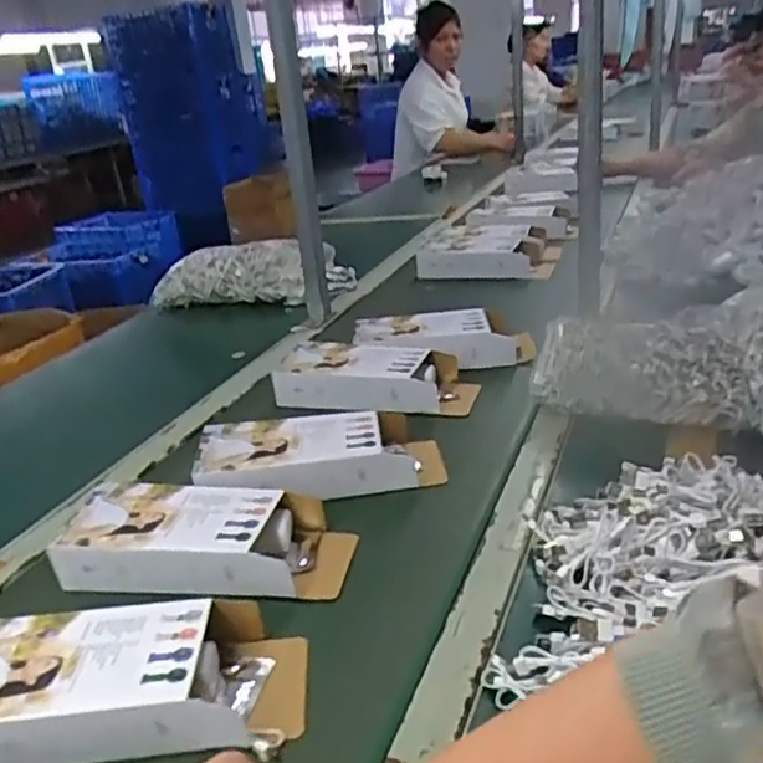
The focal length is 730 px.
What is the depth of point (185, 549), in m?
0.640
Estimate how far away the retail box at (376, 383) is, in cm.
95.9
